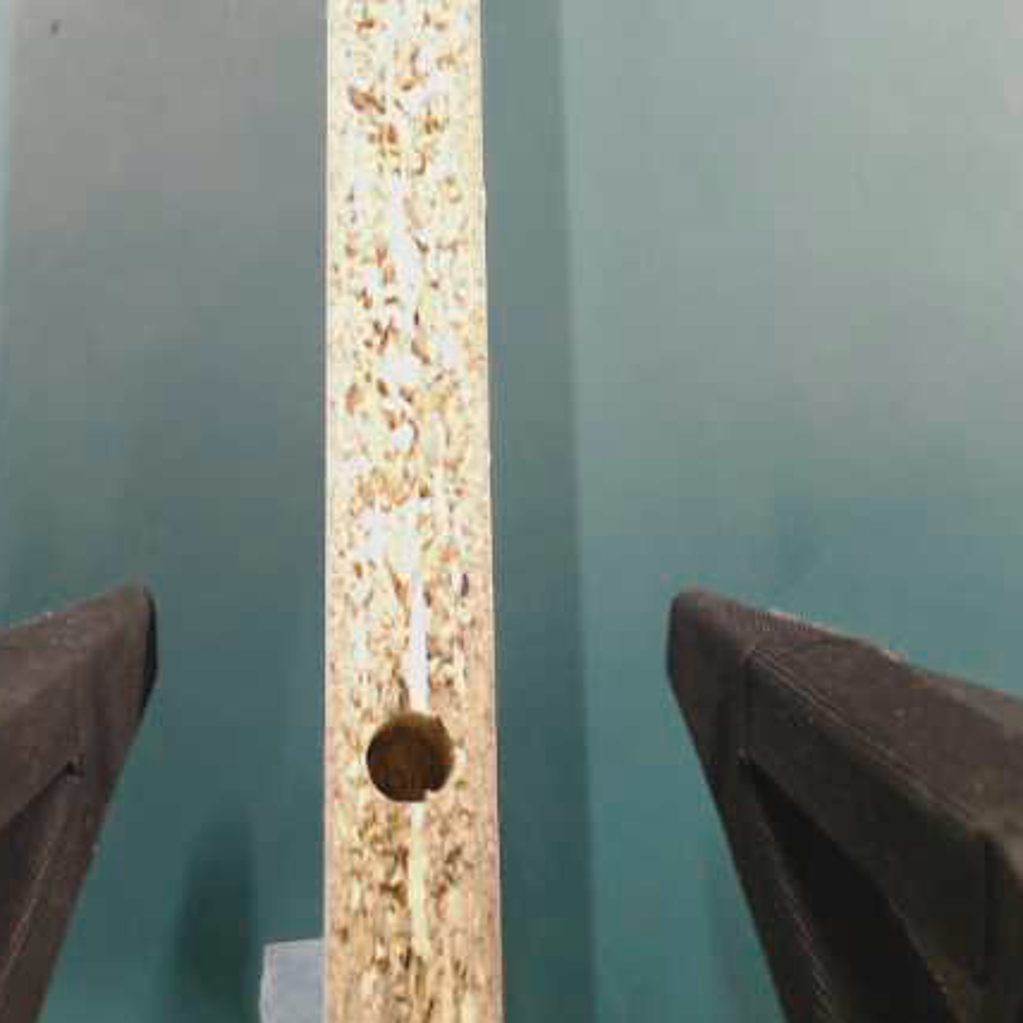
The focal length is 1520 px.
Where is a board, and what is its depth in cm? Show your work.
Pixel: (412, 359)
Edge pixels: (326, 538), (493, 538)
Size in the image = 493 - 326 = 167 px
True size ~ 1.5 cm
Distance from the camera = focal length * true size / size in the image = 1520 * 1.5 / 167 = 13.7 cm
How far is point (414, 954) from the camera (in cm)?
12.5
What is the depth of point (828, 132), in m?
0.206
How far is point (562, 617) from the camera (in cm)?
18.9
